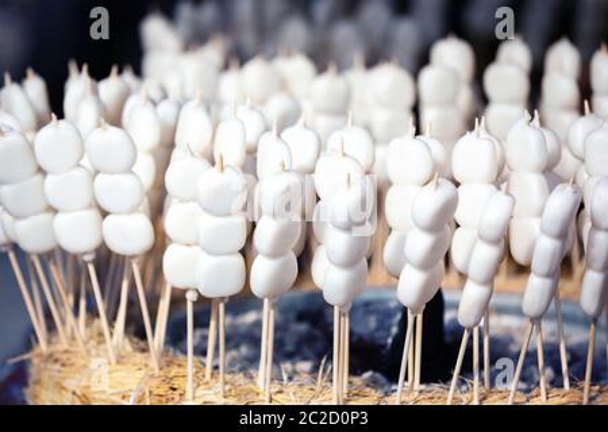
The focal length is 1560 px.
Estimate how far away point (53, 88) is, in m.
1.568
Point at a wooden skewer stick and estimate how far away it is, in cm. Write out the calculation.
Position in the image: (145, 313)
Edges: (134, 259), (157, 371)
Size in the image = √((157 − 134)² + (371 − 259)²) = 114 px
Physical size ≈ 9.1 cm
Distance = focal length × physical size / size in the image = 1560 × 9.1 / 114 = 124.5 cm
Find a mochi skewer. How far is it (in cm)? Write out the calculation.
Position in the image: (183, 249)
Edges: (185, 397), (188, 151)
Size in the image = √((188 − 185)² + (397 − 151)²) = 246 px
Physical size ≈ 18.8 cm
Distance = focal length × physical size / size in the image = 1560 × 18.8 / 246 = 119.2 cm
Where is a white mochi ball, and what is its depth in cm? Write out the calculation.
Position in the image: (58, 147)
Edges: (54, 173), (62, 120)
Size in the image = √((62 − 54)² + (173 − 120)²) = 54 px
Physical size ≈ 4.1 cm
Distance = focal length × physical size / size in the image = 1560 × 4.1 / 54 = 118.4 cm
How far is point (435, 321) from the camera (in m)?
1.303
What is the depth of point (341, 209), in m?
1.134
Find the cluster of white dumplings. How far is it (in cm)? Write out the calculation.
Position in the image: (528, 182)
Edges: (523, 265), (527, 115)
Size in the image = √((527 − 523)² + (265 − 115)²) = 150 px
Physical size ≈ 11.6 cm
Distance = focal length × physical size / size in the image = 1560 × 11.6 / 150 = 120.6 cm
